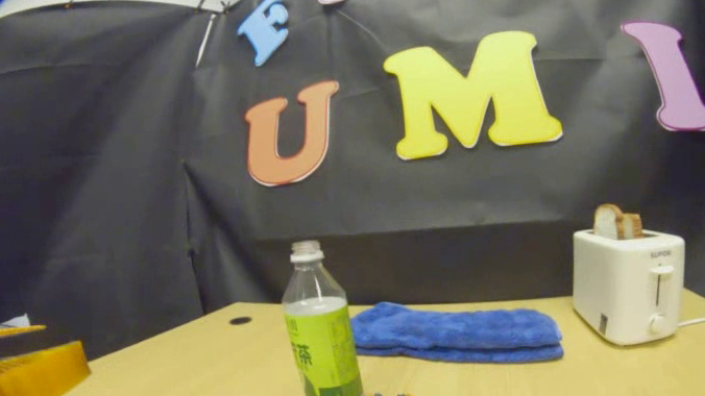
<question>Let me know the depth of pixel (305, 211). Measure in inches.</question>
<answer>Maybe 33.4 inches.</answer>
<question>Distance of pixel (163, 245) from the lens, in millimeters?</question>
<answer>Roughly 960 millimeters from the viewpoint.</answer>
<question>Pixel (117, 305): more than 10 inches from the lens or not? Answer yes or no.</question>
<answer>yes</answer>
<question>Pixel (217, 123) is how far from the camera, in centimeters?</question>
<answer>Estimated at 106.8 centimeters.</answer>
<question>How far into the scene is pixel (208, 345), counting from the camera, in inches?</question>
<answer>Close to 22.3 inches.</answer>
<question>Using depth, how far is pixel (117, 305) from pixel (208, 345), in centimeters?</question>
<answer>They're about 48.3 centimeters apart.</answer>
